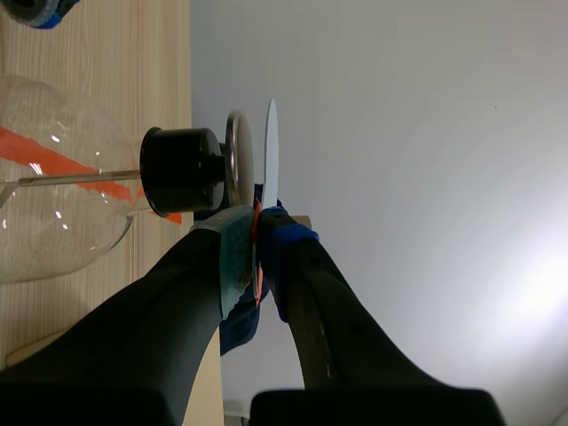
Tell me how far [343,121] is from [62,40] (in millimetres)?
808

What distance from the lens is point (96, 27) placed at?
331mm

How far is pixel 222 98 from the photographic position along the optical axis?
966mm

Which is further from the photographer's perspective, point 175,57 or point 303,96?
point 303,96

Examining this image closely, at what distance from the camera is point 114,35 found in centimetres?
36.4

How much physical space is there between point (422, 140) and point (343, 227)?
38.5 cm

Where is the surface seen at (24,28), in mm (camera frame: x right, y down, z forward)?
(-186, -128, 241)

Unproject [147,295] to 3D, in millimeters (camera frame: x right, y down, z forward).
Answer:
(-30, 18, 73)

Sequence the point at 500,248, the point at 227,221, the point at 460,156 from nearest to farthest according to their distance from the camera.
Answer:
the point at 227,221, the point at 460,156, the point at 500,248

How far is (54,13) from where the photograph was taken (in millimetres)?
166

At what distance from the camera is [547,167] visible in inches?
42.20

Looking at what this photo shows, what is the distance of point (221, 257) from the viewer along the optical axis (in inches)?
3.96

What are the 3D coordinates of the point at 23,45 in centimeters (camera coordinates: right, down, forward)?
(-18.6, -11.5, 23.9)

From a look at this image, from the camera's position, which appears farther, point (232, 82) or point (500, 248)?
point (500, 248)

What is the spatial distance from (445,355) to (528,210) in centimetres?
83.5

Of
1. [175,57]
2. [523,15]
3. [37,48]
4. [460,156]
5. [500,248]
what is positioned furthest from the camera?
[500,248]

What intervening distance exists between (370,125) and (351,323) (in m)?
1.004

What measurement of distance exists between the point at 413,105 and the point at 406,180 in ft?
0.789

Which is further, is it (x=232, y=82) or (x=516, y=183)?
(x=516, y=183)

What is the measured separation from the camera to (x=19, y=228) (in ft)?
0.746

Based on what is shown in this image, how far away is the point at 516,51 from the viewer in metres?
0.904

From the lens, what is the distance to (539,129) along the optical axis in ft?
3.311

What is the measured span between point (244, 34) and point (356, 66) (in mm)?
303
